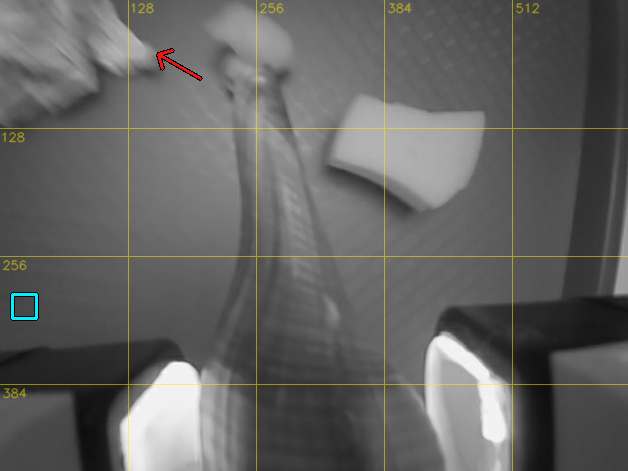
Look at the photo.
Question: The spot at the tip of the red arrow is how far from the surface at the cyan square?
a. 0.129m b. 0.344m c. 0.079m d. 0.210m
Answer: a. 0.129m

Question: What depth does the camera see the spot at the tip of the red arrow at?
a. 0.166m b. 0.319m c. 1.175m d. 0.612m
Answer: a. 0.166m

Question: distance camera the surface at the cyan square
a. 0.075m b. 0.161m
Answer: b. 0.161m

